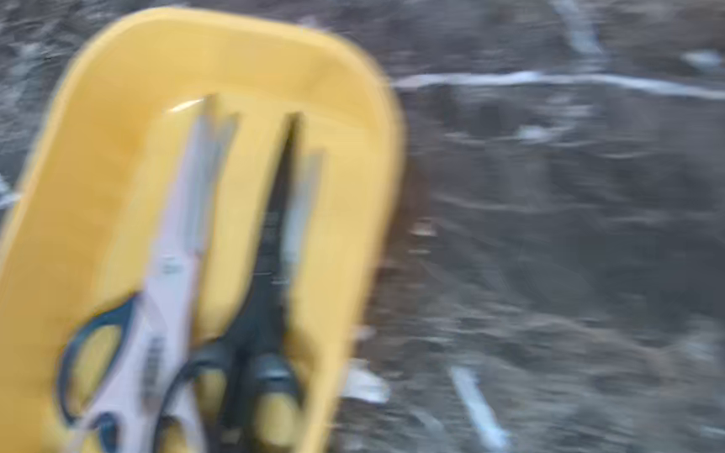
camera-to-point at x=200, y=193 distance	27.7cm
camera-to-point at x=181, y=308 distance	26.6cm
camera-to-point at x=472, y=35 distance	27.9cm
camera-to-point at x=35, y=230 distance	24.8cm
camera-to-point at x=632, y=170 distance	25.5cm
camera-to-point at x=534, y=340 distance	25.1cm
